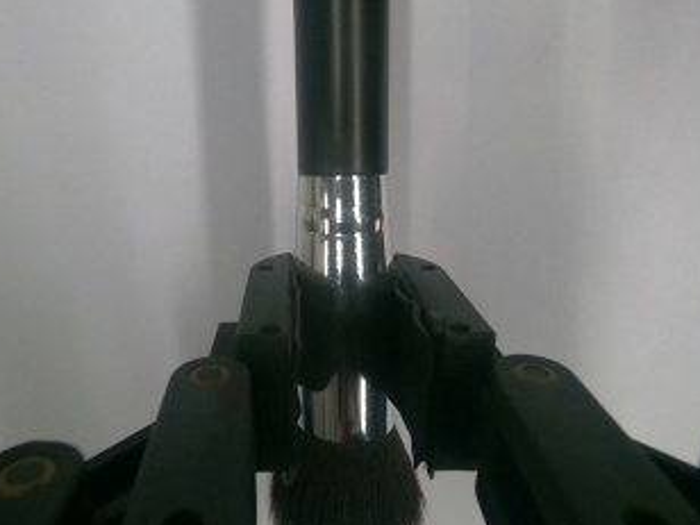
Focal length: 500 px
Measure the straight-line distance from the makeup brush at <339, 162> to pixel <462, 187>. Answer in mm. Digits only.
75

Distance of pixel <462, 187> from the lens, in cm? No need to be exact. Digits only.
15

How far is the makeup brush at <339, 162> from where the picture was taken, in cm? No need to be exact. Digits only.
8

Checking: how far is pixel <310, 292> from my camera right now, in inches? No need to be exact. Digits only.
3

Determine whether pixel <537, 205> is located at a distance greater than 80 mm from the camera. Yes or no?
Yes

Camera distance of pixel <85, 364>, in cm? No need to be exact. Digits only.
15

